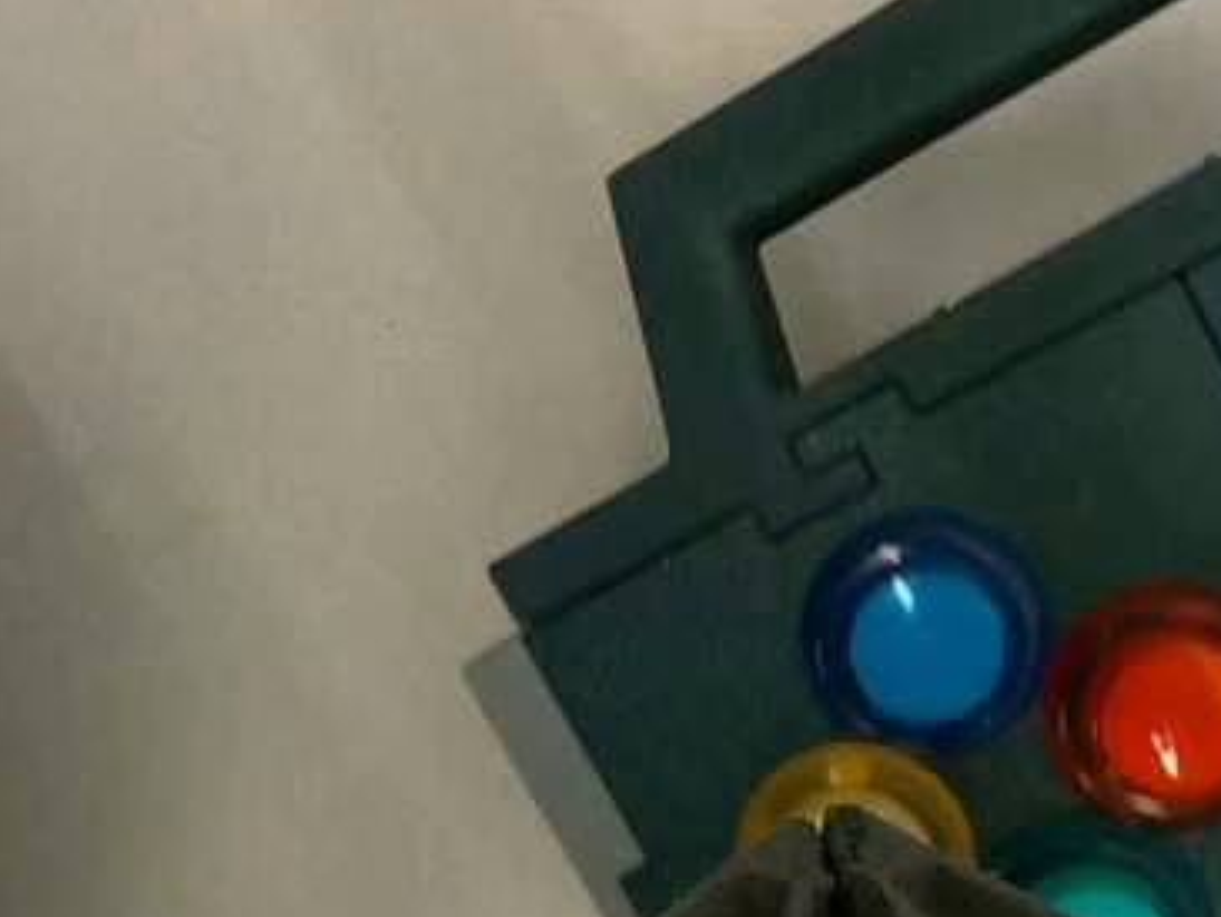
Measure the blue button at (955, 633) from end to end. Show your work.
Actual size ≈ 3.2 cm
Edge pixels: (803, 614), (1042, 644)
Size in the image = √((1042 - 803)² + (644 - 614)²) = 241 px
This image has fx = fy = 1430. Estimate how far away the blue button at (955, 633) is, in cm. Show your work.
Depth = focal length × actual size / size in the image = 1430 × 3.2 / 241 = 19.0 cm
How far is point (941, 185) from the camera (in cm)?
26.7
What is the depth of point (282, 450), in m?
0.291
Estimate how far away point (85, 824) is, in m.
0.312
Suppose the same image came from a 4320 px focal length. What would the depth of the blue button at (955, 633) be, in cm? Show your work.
Depth = focal length × actual size / size in the image = 4320 × 3.2 / 241 = 57.4 cm
